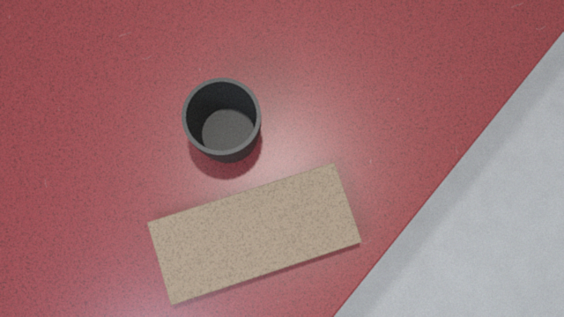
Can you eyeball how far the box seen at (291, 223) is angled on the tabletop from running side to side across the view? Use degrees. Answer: 18
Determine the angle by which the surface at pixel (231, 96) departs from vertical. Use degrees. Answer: 4
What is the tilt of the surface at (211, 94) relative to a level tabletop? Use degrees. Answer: 87
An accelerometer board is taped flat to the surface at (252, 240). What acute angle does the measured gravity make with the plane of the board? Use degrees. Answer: 90
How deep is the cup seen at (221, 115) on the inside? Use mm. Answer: 77
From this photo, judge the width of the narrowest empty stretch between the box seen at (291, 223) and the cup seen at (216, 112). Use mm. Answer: 30
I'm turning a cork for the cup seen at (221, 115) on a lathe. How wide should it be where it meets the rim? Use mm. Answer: 63
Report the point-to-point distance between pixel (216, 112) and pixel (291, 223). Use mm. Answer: 138
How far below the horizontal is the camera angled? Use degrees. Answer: 80
